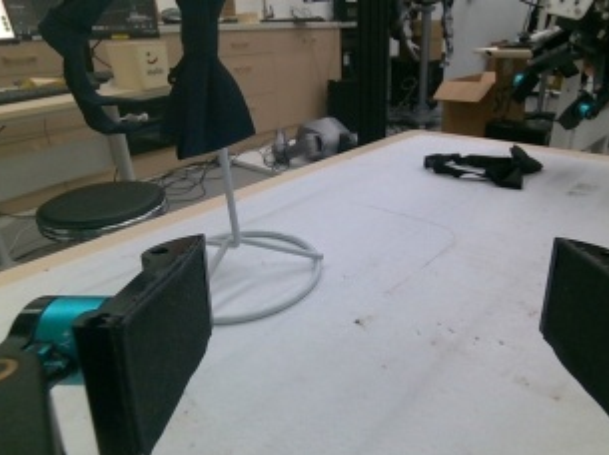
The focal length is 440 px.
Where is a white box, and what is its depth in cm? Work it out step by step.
Location: (138, 56)
Edge pixels: (110, 64), (166, 64)
Size in pixels = 166 - 110 = 56 px
Physical size: about 18.0 cm
Depth = focal length * physical size / size in pixels = 440 * 18.0 / 56 = 141.4 cm
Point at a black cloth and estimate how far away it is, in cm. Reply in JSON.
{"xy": [208, 124], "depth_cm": 22.8}
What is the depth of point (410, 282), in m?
0.33
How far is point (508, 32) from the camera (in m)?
4.16
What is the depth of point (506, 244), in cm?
37.6
